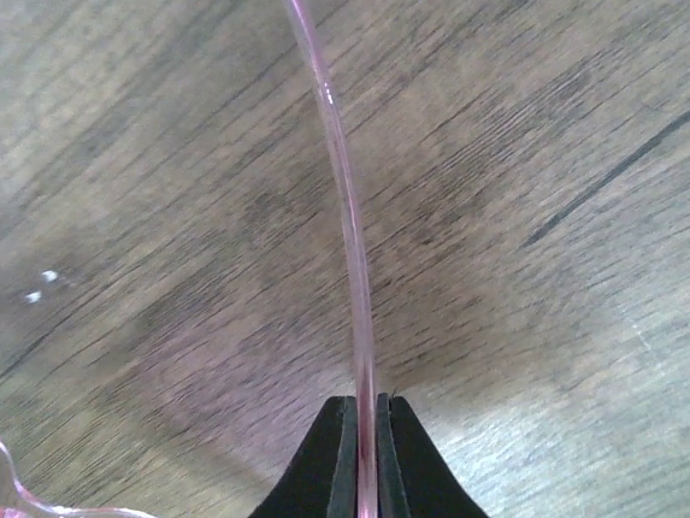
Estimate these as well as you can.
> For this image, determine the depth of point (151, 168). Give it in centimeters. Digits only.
10.6
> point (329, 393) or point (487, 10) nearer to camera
point (487, 10)
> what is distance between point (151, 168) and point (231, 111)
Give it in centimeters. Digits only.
2.3
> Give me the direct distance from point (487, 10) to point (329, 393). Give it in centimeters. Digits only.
8.7
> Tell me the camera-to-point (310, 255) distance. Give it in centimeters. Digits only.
10.3
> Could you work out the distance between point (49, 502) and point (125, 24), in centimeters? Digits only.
13.0
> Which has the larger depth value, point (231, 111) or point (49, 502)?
point (49, 502)
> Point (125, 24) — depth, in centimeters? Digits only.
10.0
